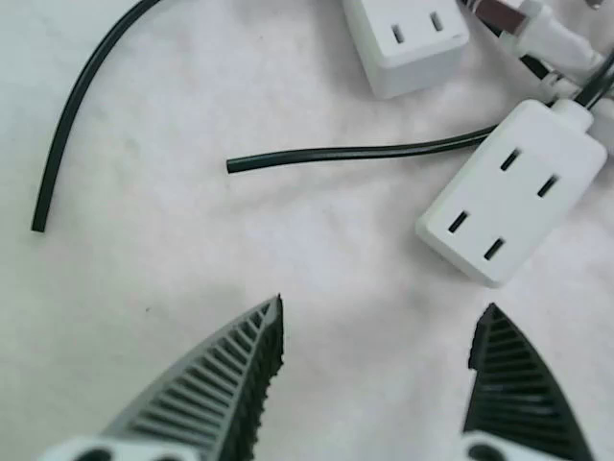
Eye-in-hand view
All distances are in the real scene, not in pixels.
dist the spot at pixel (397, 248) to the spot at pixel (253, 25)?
96 mm.

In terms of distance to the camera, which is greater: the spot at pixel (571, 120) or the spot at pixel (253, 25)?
The spot at pixel (253, 25).

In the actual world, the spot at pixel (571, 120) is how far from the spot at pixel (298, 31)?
94 mm.

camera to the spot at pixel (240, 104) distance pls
154 mm.

